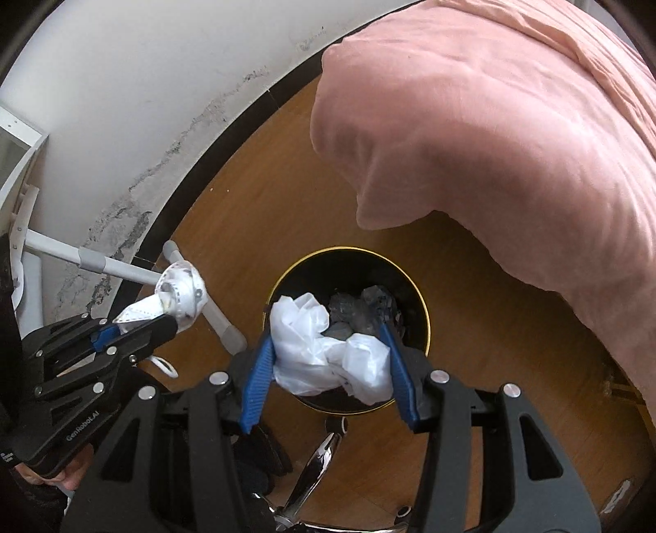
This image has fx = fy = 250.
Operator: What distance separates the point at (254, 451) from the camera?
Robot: 47.4 centimeters
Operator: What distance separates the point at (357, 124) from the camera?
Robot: 24.0 centimeters
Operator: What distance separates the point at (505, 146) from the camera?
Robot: 15.0 centimeters
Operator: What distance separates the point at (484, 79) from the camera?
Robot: 16.5 centimeters
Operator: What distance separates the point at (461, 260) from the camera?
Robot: 53.0 centimeters
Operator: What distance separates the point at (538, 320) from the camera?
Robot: 43.9 centimeters
